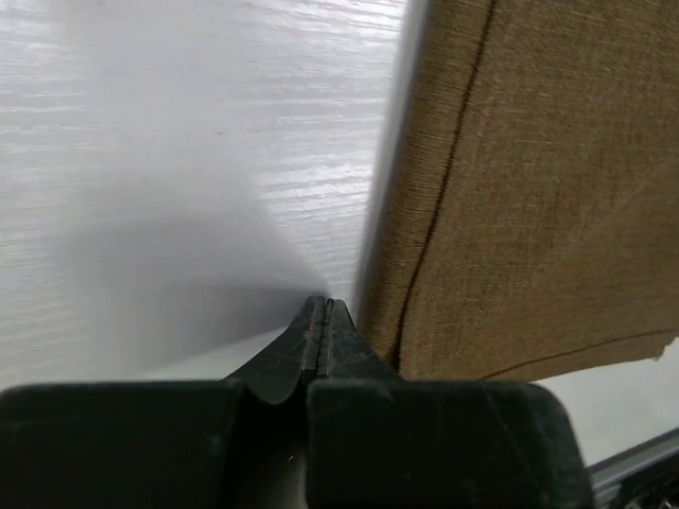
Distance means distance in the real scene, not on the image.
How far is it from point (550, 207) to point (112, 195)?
157 millimetres

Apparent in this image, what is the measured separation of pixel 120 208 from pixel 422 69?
0.315 feet

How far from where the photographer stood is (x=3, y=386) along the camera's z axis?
0.120 meters

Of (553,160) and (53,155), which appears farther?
(553,160)

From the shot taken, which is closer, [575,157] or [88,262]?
[88,262]

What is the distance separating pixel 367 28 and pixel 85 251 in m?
0.100

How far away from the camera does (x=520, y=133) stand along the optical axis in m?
0.146

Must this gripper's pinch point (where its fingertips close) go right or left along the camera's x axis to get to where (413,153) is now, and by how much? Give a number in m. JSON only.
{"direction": "right", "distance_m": 0.029}

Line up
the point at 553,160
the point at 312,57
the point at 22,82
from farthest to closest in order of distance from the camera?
the point at 553,160
the point at 312,57
the point at 22,82

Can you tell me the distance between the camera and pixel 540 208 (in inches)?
6.54

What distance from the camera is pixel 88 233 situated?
11.1 cm

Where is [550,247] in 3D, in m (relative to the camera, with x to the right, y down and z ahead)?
(0.090, -0.006, 0.179)

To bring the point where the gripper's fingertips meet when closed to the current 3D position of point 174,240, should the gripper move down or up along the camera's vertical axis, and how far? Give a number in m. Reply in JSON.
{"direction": "up", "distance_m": 0.022}

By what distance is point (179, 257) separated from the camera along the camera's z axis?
0.405 ft

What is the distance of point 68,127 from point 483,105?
0.392ft

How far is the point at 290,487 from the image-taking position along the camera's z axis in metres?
0.068

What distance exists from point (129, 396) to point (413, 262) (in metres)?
0.128

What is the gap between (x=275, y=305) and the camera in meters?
0.144

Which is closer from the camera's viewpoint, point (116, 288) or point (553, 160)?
point (116, 288)

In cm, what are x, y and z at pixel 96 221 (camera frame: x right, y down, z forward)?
(-6.6, -1.1, 11.0)

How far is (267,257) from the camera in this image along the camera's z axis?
5.32 inches

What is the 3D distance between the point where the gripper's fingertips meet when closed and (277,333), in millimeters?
20

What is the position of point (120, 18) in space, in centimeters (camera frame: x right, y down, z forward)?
(-5.1, -5.5, 9.4)

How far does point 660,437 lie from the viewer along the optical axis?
365 mm

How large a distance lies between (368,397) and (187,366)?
124 mm

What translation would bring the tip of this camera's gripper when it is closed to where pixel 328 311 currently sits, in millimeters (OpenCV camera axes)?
(2, -1, -22)

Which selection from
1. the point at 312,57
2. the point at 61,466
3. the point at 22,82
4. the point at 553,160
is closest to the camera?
the point at 61,466
